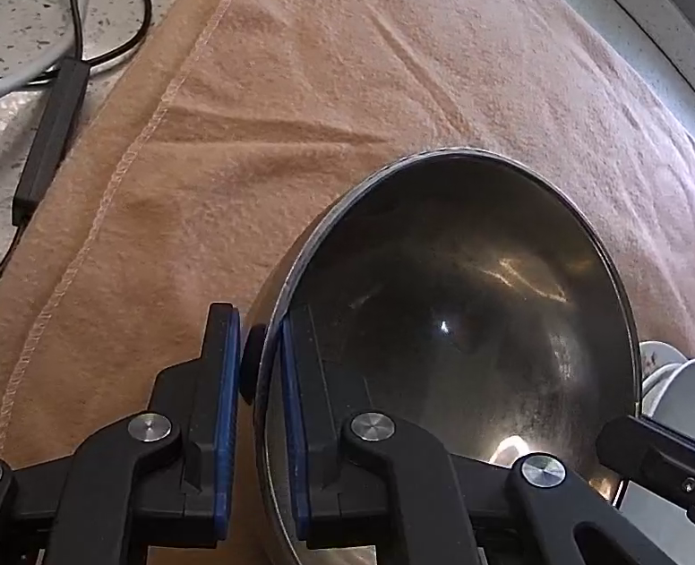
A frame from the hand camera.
For this image, determine the depth of the large round stainless-steel bowl at pixel (450,326). About 19 cm.
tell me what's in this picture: a black gripper with blue-lined fingers has the rim of a shiny metal bowl between them, over a peach-coloured towel, with a black cable at the upper left and some white dishes at the right.
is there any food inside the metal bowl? no, it's empty
Point (325,3) closer than 43 cm to the lens? Yes.
Report the depth value at the peach terry towel at pixel (361,48). About 23 cm.
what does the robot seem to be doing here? gripping a metal bowl by its rim
distance from the peach terry towel at pixel (361,48) to point (587,46)? About 21 cm.
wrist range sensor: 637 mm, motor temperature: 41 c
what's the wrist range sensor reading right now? 637 mm
